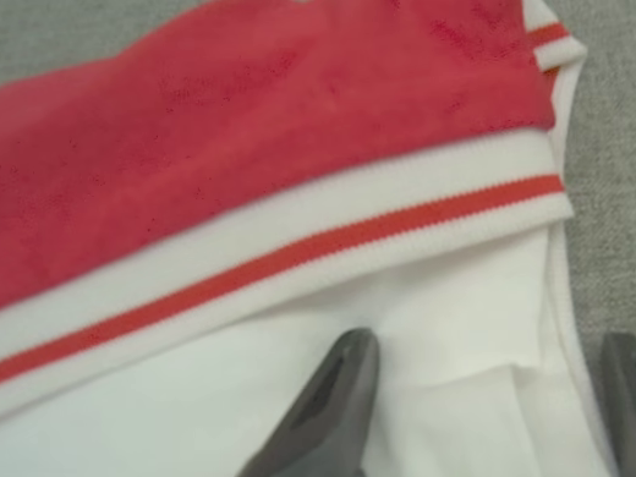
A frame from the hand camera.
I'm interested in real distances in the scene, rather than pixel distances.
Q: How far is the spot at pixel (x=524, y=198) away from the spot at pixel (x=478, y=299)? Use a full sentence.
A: From the spot at pixel (x=524, y=198) to the spot at pixel (x=478, y=299) it is 1.9 centimeters.
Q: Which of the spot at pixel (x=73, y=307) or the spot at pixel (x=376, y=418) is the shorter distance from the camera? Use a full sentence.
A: Between the spot at pixel (x=73, y=307) and the spot at pixel (x=376, y=418), the one more in the foreground is the spot at pixel (x=376, y=418).
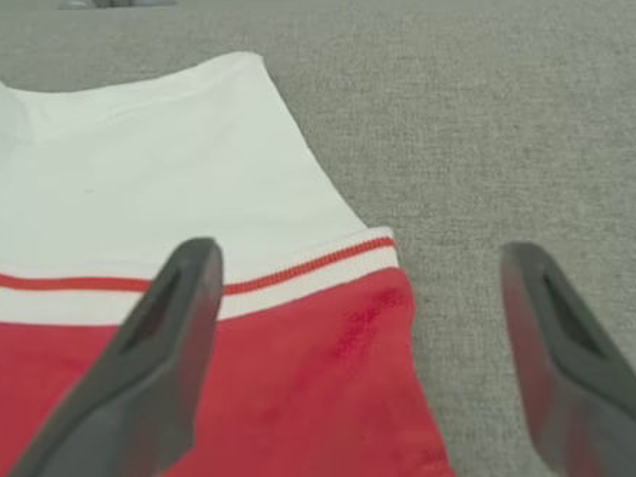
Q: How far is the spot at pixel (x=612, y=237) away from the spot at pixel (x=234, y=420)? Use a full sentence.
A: From the spot at pixel (x=612, y=237) to the spot at pixel (x=234, y=420) it is 10.9 centimeters.
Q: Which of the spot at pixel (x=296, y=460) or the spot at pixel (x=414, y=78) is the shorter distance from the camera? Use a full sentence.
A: Between the spot at pixel (x=296, y=460) and the spot at pixel (x=414, y=78), the one more in the foreground is the spot at pixel (x=296, y=460).
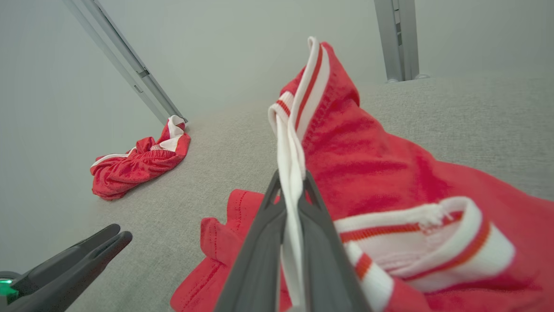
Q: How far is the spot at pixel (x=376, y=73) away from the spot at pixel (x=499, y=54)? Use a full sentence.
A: From the spot at pixel (x=376, y=73) to the spot at pixel (x=499, y=54) it is 25.1 centimeters.
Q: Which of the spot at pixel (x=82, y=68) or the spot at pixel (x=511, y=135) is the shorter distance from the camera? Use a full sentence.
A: Between the spot at pixel (x=82, y=68) and the spot at pixel (x=511, y=135), the one more in the foreground is the spot at pixel (x=511, y=135).
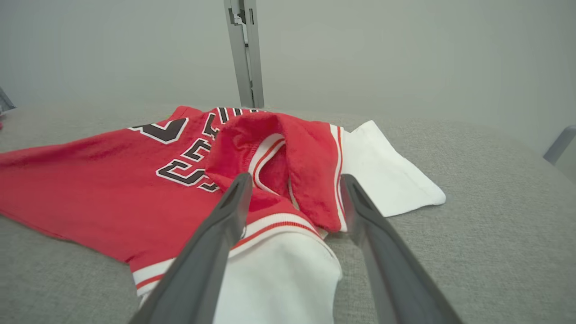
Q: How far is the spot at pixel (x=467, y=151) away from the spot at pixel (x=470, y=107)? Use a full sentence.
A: From the spot at pixel (x=467, y=151) to the spot at pixel (x=470, y=107) it is 46.5 centimeters.
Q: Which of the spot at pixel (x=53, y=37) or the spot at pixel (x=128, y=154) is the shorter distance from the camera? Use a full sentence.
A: Between the spot at pixel (x=53, y=37) and the spot at pixel (x=128, y=154), the one more in the foreground is the spot at pixel (x=128, y=154).
